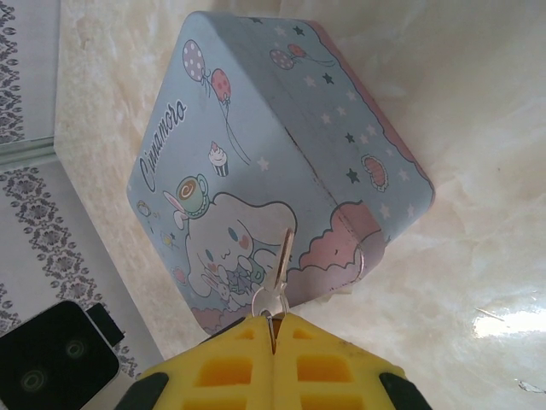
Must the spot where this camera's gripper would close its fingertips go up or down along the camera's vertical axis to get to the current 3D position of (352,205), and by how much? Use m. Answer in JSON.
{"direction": "up", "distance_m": 0.037}

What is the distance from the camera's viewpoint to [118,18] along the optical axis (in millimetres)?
325

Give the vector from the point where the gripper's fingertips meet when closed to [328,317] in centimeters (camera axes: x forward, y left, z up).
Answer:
(16.6, -4.2, -4.9)

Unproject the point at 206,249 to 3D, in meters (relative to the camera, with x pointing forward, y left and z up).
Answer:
(0.200, 0.040, -0.024)

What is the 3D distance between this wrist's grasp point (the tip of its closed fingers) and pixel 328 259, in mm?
47

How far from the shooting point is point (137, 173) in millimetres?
229

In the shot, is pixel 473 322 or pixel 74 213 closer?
pixel 473 322

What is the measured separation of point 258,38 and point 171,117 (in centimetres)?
6.1

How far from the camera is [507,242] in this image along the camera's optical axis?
6.00 inches

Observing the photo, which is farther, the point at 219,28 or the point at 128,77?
the point at 128,77

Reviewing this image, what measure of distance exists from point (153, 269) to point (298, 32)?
0.426 meters

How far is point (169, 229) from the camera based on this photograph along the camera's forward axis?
0.226 metres

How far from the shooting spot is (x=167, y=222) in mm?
224

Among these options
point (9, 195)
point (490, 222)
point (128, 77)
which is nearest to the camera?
point (490, 222)

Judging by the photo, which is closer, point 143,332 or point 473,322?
point 473,322

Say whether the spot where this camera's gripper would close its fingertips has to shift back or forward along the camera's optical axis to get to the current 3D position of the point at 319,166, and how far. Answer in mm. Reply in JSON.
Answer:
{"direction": "forward", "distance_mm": 32}

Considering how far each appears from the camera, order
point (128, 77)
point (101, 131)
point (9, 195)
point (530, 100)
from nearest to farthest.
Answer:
point (530, 100), point (128, 77), point (101, 131), point (9, 195)

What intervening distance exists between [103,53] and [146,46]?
0.330ft

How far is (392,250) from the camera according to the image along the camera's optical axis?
0.647 ft

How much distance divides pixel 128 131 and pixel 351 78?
1.019ft

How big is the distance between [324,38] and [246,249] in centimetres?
11.7

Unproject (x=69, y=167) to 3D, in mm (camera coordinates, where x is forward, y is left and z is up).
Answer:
(640, 392, 78)

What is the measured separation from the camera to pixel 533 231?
144 millimetres

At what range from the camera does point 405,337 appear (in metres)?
0.212

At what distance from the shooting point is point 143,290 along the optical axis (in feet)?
1.886

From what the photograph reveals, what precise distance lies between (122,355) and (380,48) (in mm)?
701

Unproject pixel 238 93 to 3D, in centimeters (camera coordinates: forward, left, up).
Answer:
(13.3, 1.4, 4.6)
